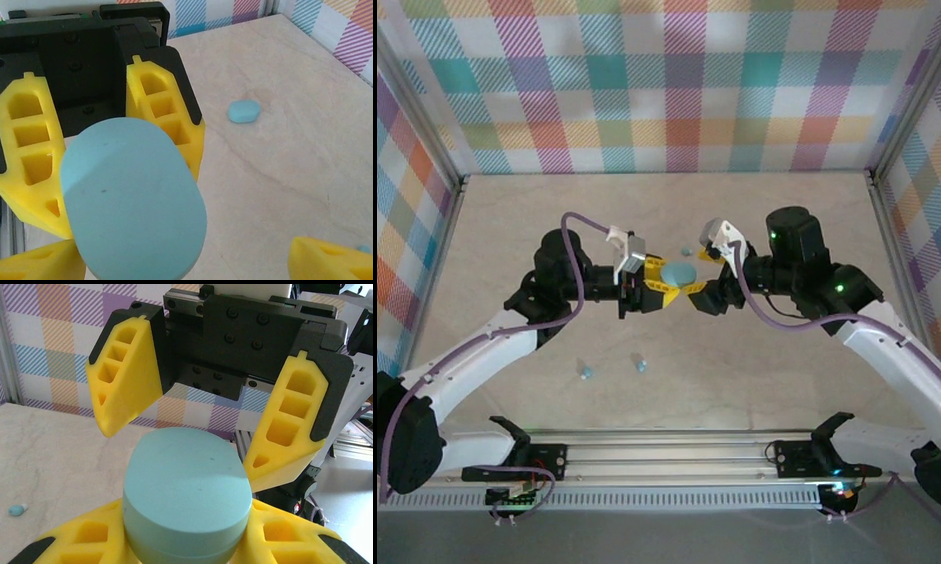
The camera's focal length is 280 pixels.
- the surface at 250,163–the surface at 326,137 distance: 15.6cm.
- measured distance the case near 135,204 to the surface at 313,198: 42.0cm.
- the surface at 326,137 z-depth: 51.6cm.
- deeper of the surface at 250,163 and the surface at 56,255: The surface at 250,163.
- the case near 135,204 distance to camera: 8.2cm.
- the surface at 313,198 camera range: 43.8cm.
